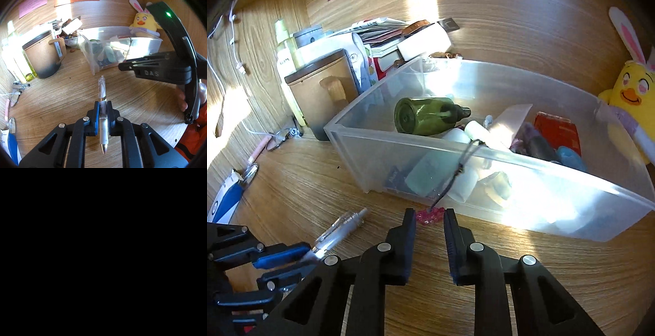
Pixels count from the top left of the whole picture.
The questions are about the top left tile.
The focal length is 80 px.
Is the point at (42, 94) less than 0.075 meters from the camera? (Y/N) N
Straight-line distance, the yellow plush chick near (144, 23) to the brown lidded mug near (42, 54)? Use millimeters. about 446 millimeters
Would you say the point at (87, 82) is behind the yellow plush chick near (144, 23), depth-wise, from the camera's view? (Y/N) N
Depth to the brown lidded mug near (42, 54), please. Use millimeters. about 132 millimeters
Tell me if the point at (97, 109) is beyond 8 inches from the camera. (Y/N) N
